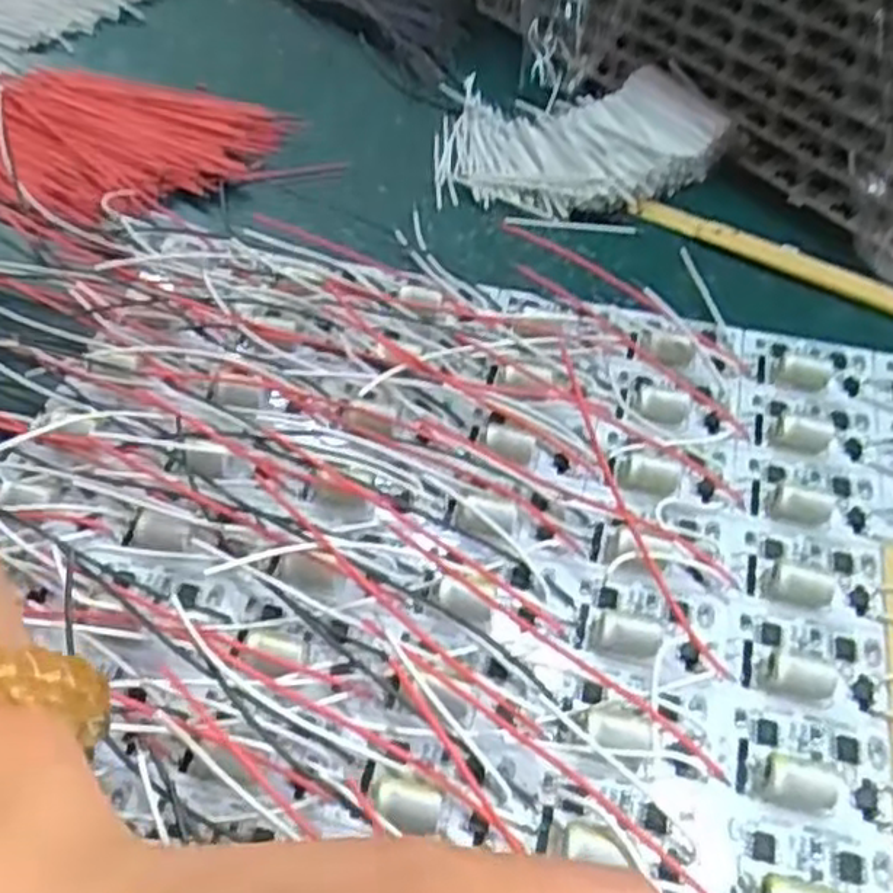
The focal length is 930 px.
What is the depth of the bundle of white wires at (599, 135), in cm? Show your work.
Edges: (434, 148), (727, 133)
True size ≈ 9.8 cm
Size in pixels = √((727 - 434)² + (148 - 133)²) = 293 px
Distance = focal length · true size / size in pixels = 930 · 9.8 / 293 = 31.1 cm
